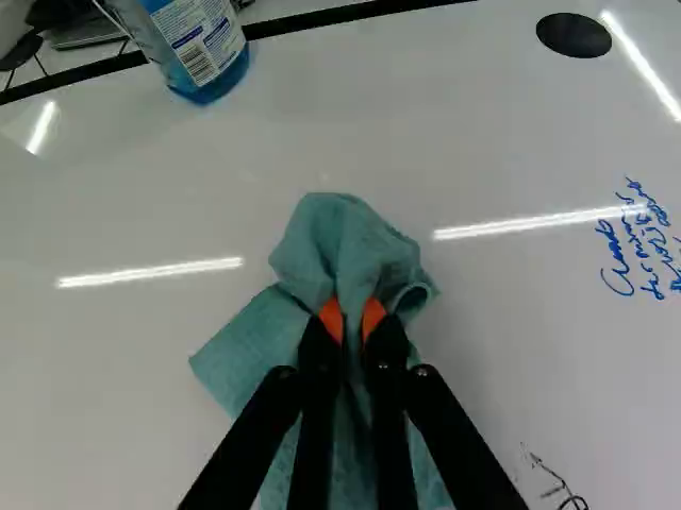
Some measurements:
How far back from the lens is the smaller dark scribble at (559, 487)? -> 6.5 in
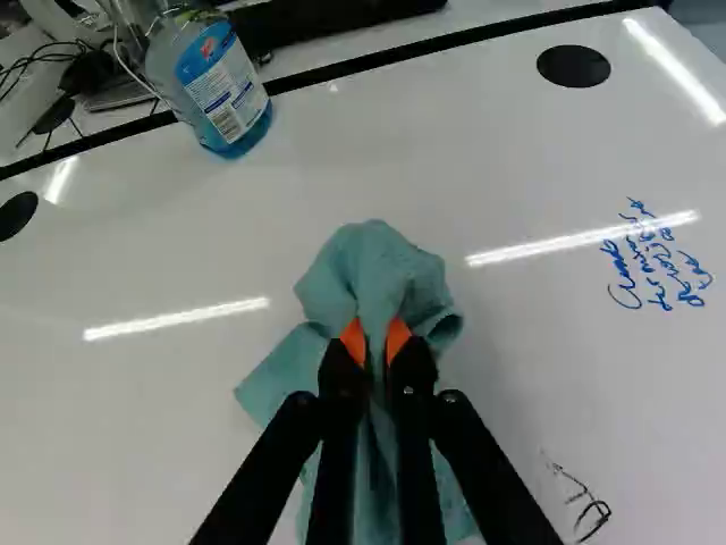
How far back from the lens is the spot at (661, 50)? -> 13.3 in
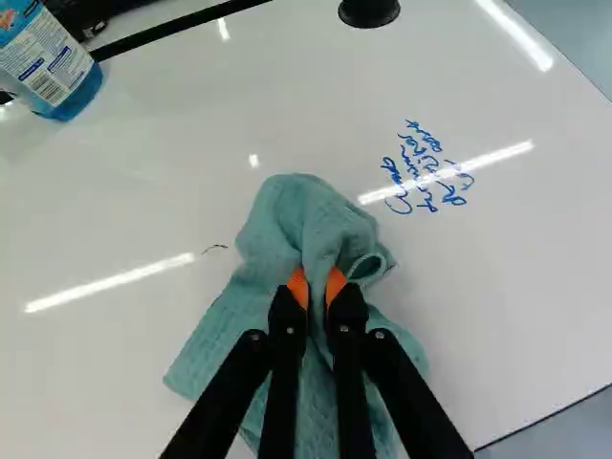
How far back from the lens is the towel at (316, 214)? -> 5.9 in
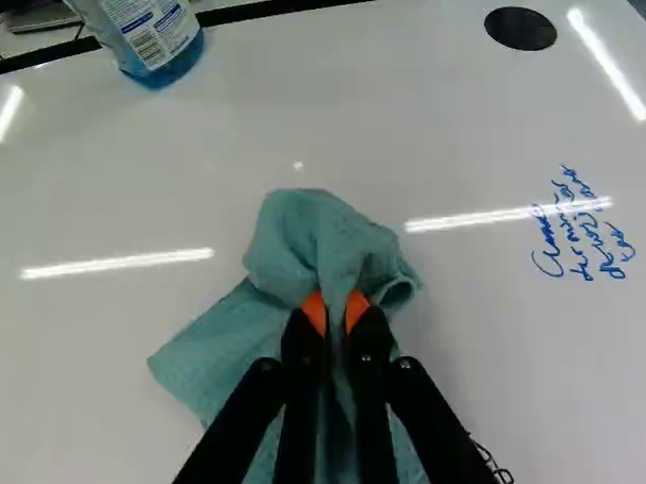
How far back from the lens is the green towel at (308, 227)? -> 6.3 in
